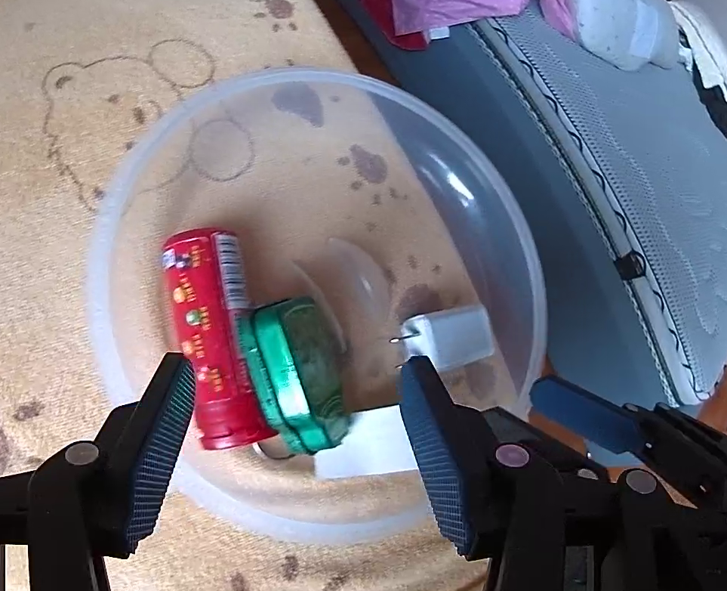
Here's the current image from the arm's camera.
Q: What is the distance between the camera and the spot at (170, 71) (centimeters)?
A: 22 cm.
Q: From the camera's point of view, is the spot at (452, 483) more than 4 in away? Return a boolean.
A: False
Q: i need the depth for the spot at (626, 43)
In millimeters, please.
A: 991 mm.
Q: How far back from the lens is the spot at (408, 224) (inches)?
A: 10 in.
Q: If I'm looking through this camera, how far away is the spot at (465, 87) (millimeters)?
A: 1030 mm.
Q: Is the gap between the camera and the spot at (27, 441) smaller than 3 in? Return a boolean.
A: False
